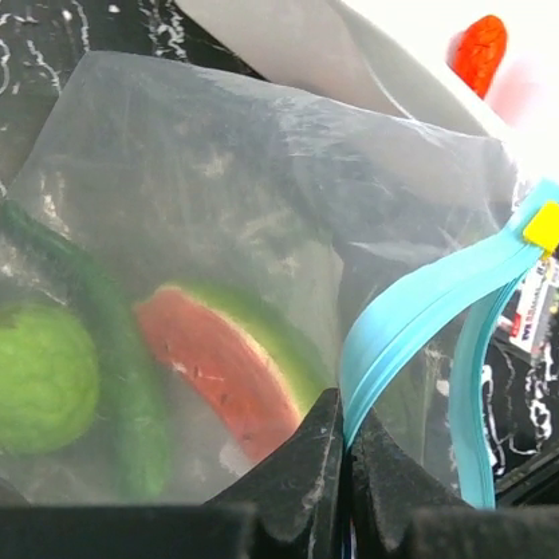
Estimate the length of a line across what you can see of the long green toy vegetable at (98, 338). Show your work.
True size ~ 15.2 cm
Endpoints: (45, 225), (167, 482)
Size in pixels = sqrt((167 - 45)**2 + (482 - 225)**2) = 284 px
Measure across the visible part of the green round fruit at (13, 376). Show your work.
True size ~ 7.7 cm
Endpoints: (13, 304), (13, 452)
Size in pixels = 452 - 304 = 148 px
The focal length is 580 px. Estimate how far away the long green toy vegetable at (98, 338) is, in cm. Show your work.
Distance from the camera = focal length * true size / size in pixels = 580 * 15.2 / 284 = 31.0 cm
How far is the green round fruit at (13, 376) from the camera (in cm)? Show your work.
Distance from the camera = focal length * true size / size in pixels = 580 * 7.7 / 148 = 30.2 cm
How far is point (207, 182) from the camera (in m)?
0.316
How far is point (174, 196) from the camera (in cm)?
31.7
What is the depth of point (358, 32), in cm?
27.1
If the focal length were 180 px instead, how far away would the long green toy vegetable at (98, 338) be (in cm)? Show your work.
Distance from the camera = focal length * true size / size in pixels = 180 * 15.2 / 284 = 9.6 cm
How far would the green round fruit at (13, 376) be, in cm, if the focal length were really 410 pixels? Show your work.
Distance from the camera = focal length * true size / size in pixels = 410 * 7.7 / 148 = 21.3 cm
